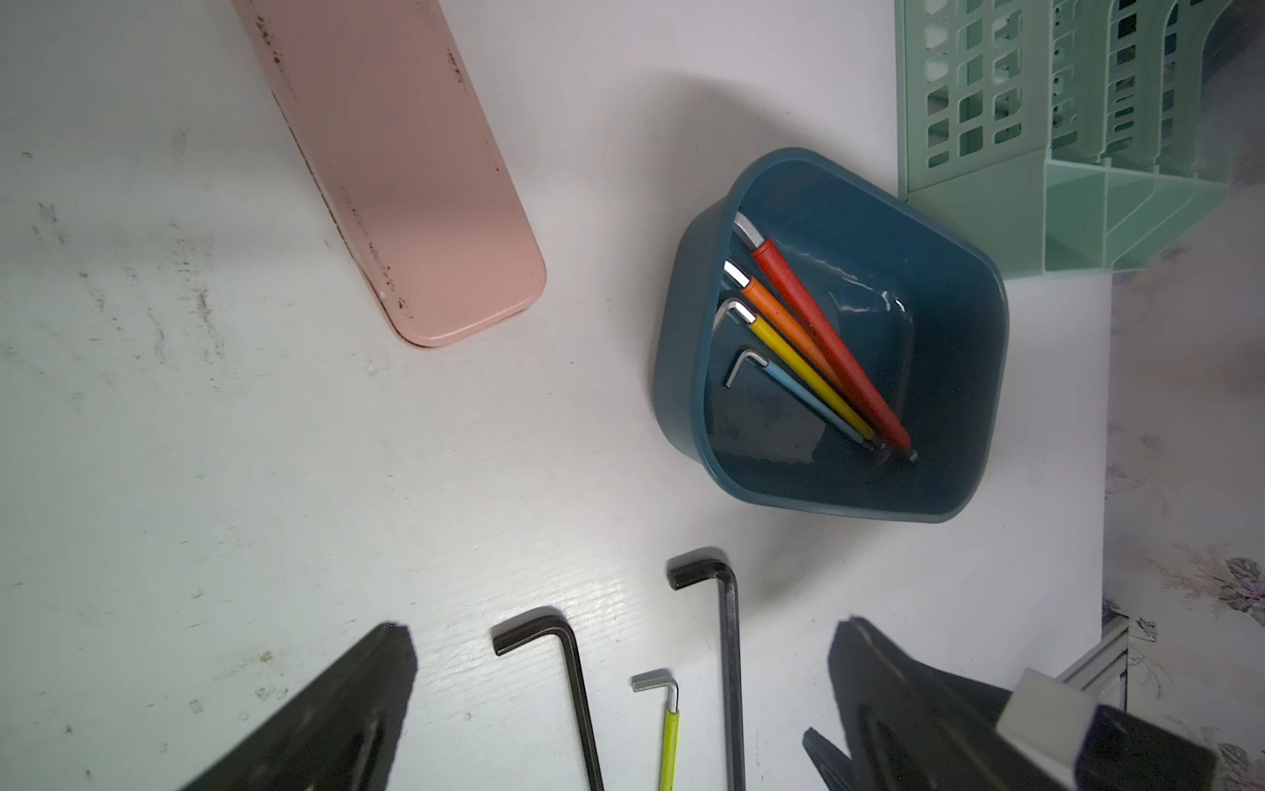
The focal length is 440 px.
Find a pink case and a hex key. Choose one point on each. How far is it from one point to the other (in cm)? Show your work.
Pink case: pixel (362, 61), depth: about 16.9 cm
Hex key: pixel (551, 624), depth: about 24.2 cm
Gap in the image plane: about 24.4 cm
Depth gap = 24.2 - 16.9 = 7.3 cm
Straight-line distance = sqrt(gap in the image plane^2 + depth gap^2) = sqrt(24.4^2 + 7.3^2) = 25.5 cm
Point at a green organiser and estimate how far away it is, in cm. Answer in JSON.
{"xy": [1047, 113], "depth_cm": 26.6}
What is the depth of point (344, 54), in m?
0.166
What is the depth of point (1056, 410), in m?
0.474
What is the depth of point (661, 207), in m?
0.258
